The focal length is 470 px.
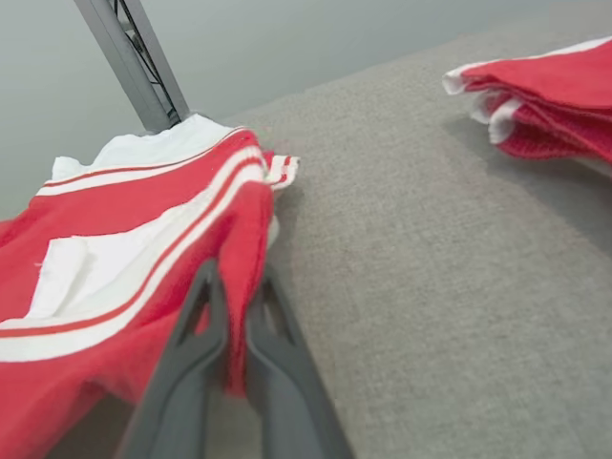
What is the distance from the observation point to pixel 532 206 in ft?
0.680

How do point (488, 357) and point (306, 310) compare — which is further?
point (306, 310)

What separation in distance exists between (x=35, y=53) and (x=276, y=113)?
42.1 centimetres

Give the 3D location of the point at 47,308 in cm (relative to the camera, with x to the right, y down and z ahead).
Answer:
(-11.8, 3.6, 19.8)

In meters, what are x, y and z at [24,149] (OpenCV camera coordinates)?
(-0.415, -0.121, 0.644)

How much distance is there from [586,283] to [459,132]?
0.366 ft

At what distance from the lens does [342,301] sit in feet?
0.627

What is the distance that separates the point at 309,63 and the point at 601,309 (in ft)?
1.805

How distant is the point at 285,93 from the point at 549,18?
0.366 m

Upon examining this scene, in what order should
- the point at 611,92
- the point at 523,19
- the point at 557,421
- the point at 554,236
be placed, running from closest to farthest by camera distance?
the point at 557,421 < the point at 611,92 < the point at 554,236 < the point at 523,19

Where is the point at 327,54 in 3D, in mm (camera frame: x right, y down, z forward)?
(26, -234, 641)

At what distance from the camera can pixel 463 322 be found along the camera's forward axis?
173mm

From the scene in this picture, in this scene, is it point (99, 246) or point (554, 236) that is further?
point (99, 246)

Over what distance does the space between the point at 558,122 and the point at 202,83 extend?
540mm

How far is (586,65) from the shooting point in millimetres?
216

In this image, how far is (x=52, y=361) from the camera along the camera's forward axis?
16.6 cm

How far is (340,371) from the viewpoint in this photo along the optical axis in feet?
0.551

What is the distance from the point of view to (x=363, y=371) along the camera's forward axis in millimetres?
166

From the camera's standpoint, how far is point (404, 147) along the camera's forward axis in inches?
10.32

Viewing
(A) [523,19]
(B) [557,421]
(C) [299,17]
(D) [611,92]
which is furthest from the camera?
(C) [299,17]

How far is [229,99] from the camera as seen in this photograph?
2.174 feet

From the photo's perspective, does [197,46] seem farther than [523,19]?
Yes
